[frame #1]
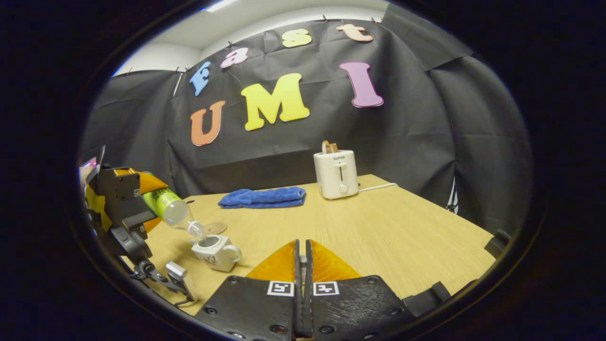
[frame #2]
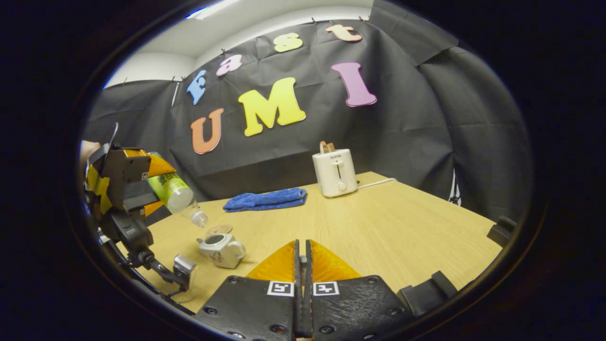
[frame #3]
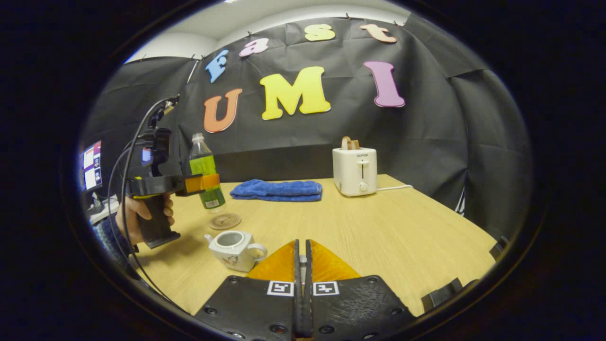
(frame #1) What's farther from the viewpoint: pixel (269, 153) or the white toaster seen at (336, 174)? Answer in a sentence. When pixel (269, 153) and the white toaster seen at (336, 174) are compared by camera distance, the farther is pixel (269, 153).
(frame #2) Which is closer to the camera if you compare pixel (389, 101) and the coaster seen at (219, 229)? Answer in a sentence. When pixel (389, 101) and the coaster seen at (219, 229) are compared by distance to the camera, the closer is the coaster seen at (219, 229).
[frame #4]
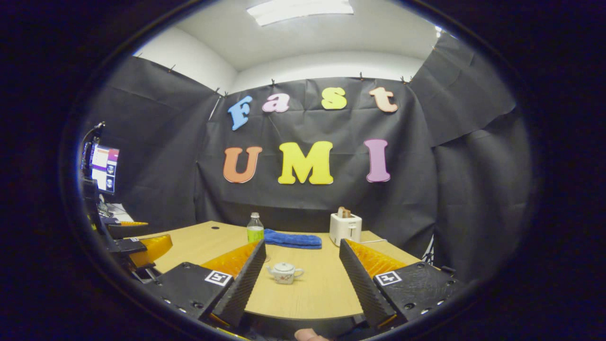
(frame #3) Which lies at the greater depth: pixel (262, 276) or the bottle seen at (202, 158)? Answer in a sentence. Of pixel (262, 276) and the bottle seen at (202, 158), the camera is farther from the bottle seen at (202, 158).
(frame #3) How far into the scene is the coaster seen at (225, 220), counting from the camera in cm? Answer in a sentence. Looking through the camera, the coaster seen at (225, 220) is about 34.6 cm away.
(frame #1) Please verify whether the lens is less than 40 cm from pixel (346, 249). Yes.
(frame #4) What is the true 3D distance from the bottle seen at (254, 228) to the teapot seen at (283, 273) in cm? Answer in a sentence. The estimated distance from the teapot seen at (283, 273) to the bottle seen at (254, 228) is 21.6 cm.
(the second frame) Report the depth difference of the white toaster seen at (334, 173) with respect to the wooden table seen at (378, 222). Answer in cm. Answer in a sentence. The range offset of the white toaster seen at (334, 173) beyond the wooden table seen at (378, 222) is 22.0 cm.
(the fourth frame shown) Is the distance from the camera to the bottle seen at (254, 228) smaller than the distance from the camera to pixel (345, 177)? Yes.
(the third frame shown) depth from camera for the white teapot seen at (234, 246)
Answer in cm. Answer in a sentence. The estimated depth of the white teapot seen at (234, 246) from the camera is 15.8 cm.
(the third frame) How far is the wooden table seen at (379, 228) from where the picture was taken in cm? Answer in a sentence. Relative to the camera, the wooden table seen at (379, 228) sits at a depth of 26.5 cm.
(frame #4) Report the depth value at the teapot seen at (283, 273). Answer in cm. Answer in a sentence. The teapot seen at (283, 273) appears at a camera distance of 31.9 cm.
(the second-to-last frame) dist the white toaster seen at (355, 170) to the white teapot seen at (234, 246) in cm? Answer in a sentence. distance from the white toaster seen at (355, 170) to the white teapot seen at (234, 246) is roughly 39.5 cm
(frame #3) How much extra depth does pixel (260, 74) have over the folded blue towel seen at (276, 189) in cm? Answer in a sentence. The offset in depth of pixel (260, 74) relative to the folded blue towel seen at (276, 189) is 19.3 cm.
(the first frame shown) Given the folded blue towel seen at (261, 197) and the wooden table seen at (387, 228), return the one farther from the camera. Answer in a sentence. As for the folded blue towel seen at (261, 197) and the wooden table seen at (387, 228), the farther away is the folded blue towel.
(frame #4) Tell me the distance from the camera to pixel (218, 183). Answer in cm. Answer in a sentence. The z-distance from the camera to pixel (218, 183) is 105.0 cm.
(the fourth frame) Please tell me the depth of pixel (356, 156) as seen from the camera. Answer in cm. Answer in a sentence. Looking through the camera, pixel (356, 156) is about 93.4 cm away.
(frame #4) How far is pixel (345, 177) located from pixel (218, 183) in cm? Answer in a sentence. Pixel (345, 177) and pixel (218, 183) are 95.0 cm apart.
